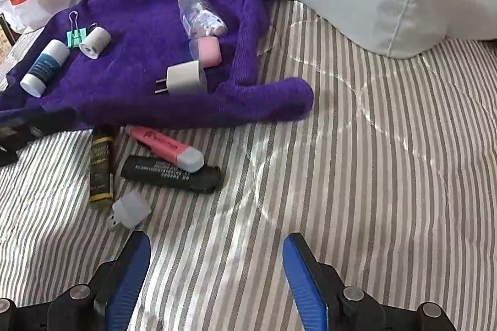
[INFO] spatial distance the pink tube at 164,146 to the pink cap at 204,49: 10.0 cm
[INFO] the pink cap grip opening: 2.6 cm
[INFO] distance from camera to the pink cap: 23.9 cm
